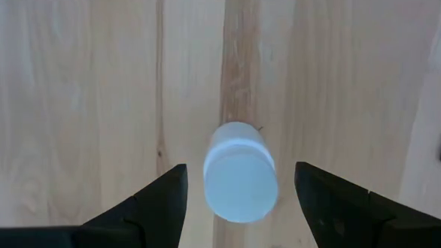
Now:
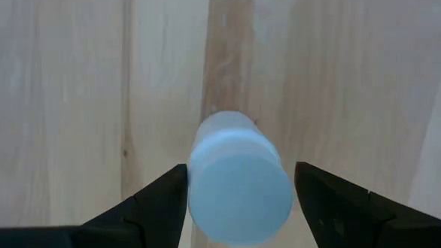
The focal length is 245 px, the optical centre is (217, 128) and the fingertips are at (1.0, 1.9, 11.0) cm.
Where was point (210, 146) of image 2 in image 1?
[217, 153]
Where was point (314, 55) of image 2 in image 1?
[310, 70]
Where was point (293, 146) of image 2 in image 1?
[296, 146]
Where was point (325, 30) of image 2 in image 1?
[319, 49]
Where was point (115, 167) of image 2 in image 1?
[152, 165]
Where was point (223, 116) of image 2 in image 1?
[231, 127]
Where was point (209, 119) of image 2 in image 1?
[221, 129]
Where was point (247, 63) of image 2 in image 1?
[255, 79]
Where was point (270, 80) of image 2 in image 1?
[275, 91]
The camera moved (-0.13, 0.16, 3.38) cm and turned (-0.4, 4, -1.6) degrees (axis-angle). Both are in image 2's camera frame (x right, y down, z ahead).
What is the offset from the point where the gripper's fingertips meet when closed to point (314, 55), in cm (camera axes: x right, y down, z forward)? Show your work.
Match in image 1: (310, 70)
Lens distortion: small
Corrected for the turn = (310, 70) rotated by (0.4, -4, 1.6) degrees = (293, 72)
Disparity in x = 293 - 314 = -21 px
Pixels from centre = 293 - 217 = 76 px
Depth = (focal length * move right - pixels from centre * move ahead) / disparity = (245 * (-0.13) - 76 * 3.38) / (-21) = (-31.85 - 256.88) / (-21) = -288.73 / (-21) = 13.7 cm
Right of the camera = (x - centre x) * depth / focal length = (314 - 217) * 13.7 / 245 = 5.4 cm
Down from the camera = (y - centre y) * depth / focal length = (55 - 128) * 13.7 / 245 = -4.1 cm
Offset = (right, down, depth) - fingertips = (5.4, -4.1, 13.7) - (1.0, 1.9, 11.0) = (4.4, -6.0, 2.7) cm
Would the fingertips close on that exact spot? no
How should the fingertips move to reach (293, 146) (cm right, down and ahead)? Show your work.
Match in image 1: (296, 146)
Lens distortion: small
Corrected for the turn = (296, 146) rotated by (0.4, -4, 1.6) degrees = (277, 146)
Disparity in x = 277 - 293 = -16 px
Pixels from centre = 277 - 217 = 60 px
Depth = (focal length * move right - pixels from centre * move ahead) / disparity = (245 * (-0.13) - 60 * 3.38) / (-16) = (-31.85 - 202.8) / (-16) = -234.65 / (-16) = 14.7 cm
Right of the camera = (x - centre x) * depth / focal length = (293 - 217) * 14.7 / 245 = 4.6 cm
Down from the camera = (y - centre y) * depth / focal length = (146 - 128) * 14.7 / 245 = 1.1 cm
Offset = (right, down, depth) - fingertips = (4.6, 1.1, 14.7) - (1.0, 1.9, 11.0) = (3.6, -0.8, 3.7) cm
Would the fingertips close on that exact spot? no
